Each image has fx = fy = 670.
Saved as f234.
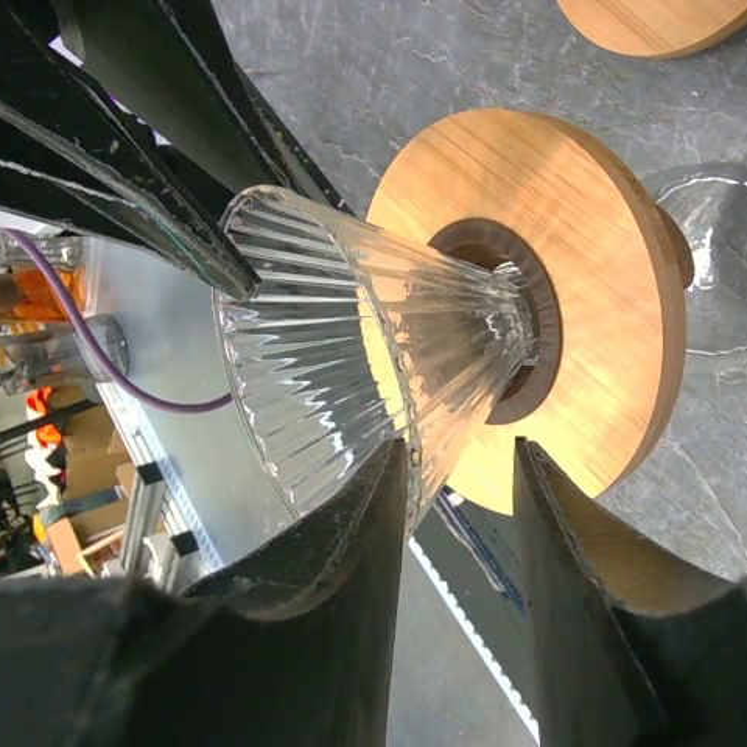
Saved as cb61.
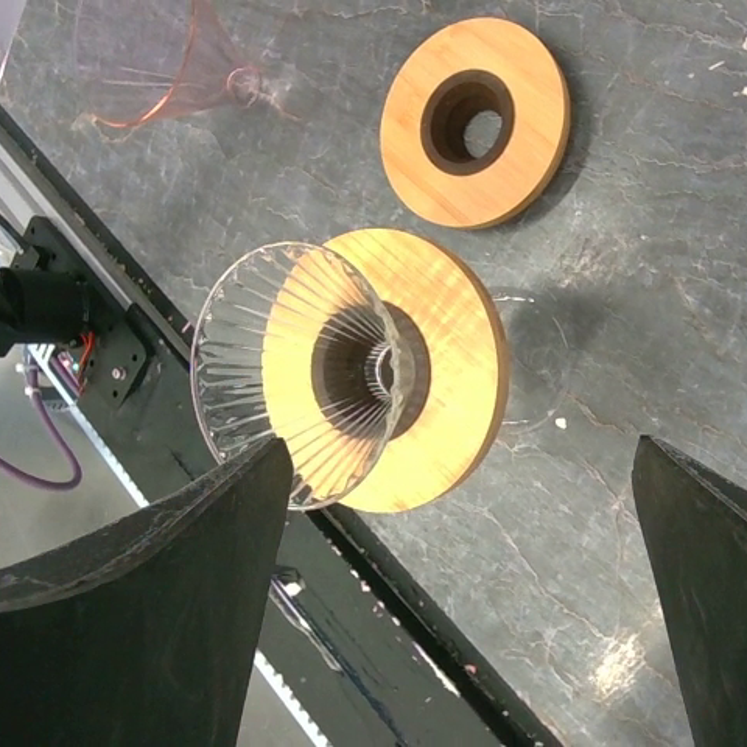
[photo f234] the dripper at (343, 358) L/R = left
